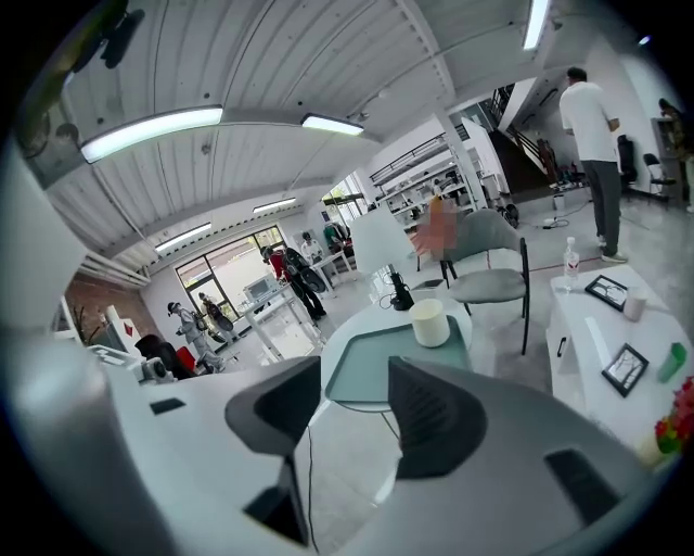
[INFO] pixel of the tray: column 374, row 364
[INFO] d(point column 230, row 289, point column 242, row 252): 1.06 m
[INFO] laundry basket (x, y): No laundry basket in view
